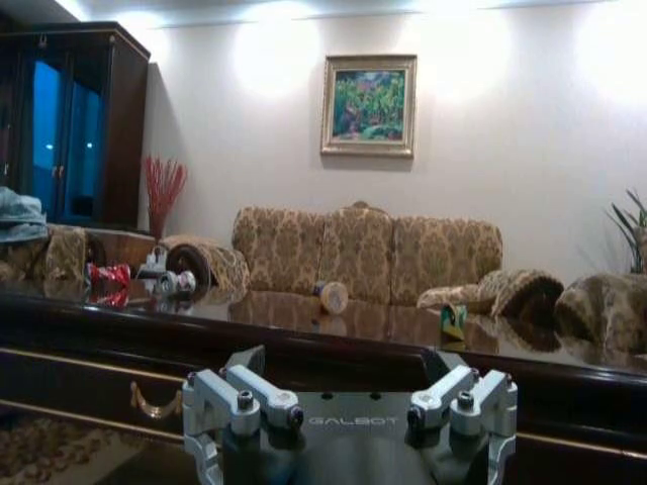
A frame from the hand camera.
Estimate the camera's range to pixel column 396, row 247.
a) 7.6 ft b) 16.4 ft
a
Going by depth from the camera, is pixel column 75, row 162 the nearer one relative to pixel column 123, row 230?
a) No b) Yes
a
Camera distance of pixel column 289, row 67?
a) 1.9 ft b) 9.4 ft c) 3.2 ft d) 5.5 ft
b
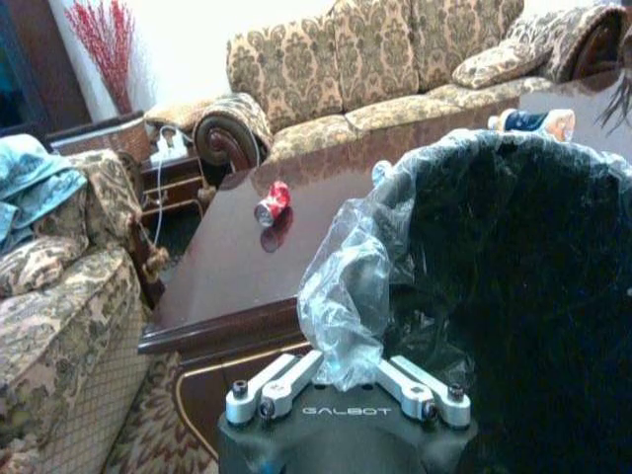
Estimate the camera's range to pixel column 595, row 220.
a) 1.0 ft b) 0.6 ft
b
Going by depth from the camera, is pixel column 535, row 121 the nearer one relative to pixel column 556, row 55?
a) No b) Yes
b
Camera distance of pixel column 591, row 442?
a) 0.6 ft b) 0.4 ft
a
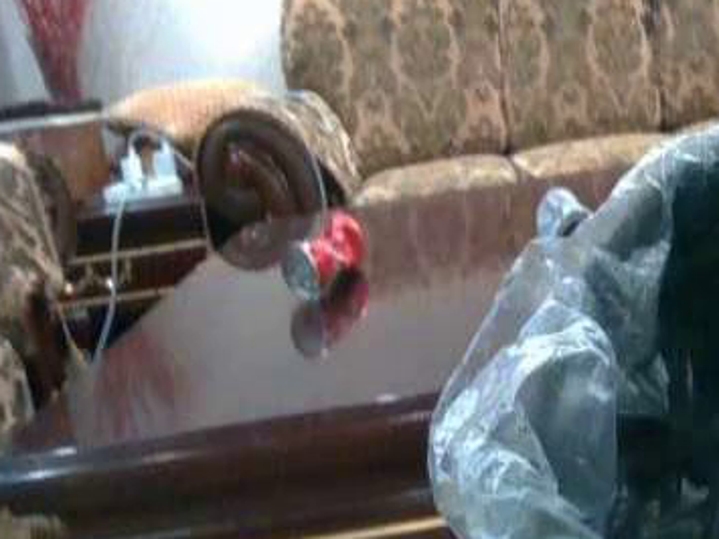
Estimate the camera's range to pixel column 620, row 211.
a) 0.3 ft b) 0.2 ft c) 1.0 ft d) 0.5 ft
d
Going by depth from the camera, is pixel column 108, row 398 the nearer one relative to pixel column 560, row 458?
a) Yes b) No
b
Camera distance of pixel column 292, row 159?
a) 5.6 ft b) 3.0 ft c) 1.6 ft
a
